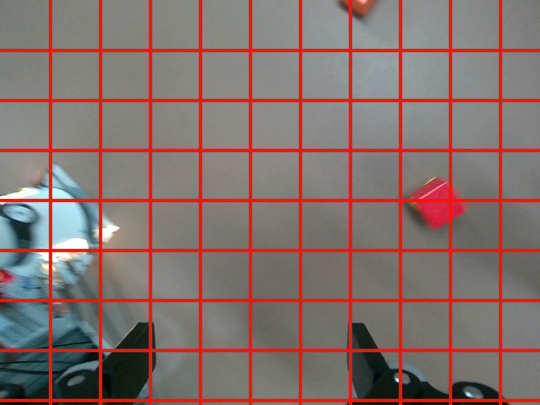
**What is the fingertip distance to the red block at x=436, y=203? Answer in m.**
0.418

